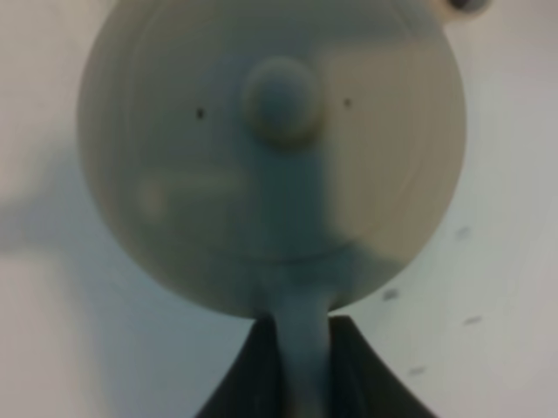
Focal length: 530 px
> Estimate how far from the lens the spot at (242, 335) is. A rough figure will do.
28 cm
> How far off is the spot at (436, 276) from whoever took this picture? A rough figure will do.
36 cm
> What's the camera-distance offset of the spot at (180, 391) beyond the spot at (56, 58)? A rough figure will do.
7 cm
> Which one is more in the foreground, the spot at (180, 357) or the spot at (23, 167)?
the spot at (23, 167)
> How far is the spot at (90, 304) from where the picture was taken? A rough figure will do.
23 cm
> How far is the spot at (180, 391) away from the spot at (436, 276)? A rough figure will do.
19 cm
